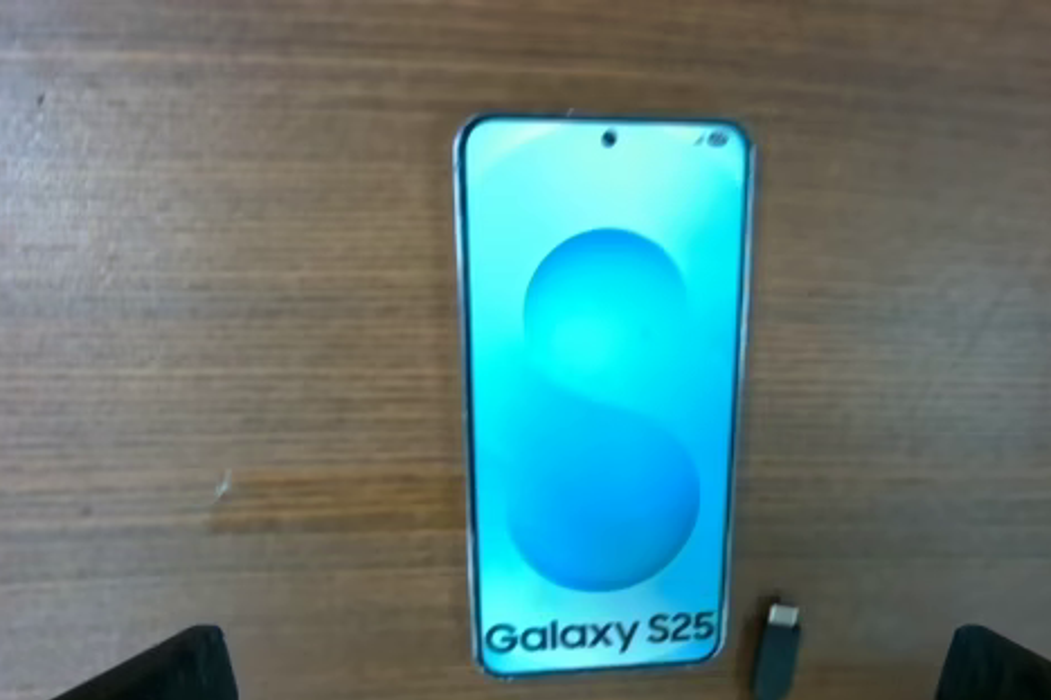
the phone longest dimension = 0.143 meters
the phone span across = 0.069 meters
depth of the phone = 0.172 meters
